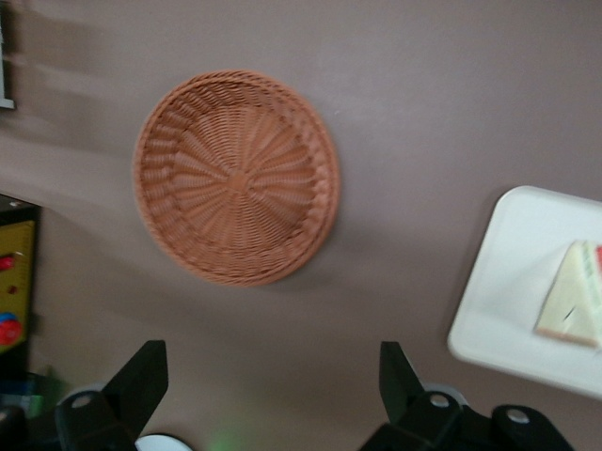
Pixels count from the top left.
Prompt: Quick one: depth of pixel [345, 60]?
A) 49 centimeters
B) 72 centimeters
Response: A

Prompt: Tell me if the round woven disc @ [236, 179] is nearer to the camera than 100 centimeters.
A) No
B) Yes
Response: B

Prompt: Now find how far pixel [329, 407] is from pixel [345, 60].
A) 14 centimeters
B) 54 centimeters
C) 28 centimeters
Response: B

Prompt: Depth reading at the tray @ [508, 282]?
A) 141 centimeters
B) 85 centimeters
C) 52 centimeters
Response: C

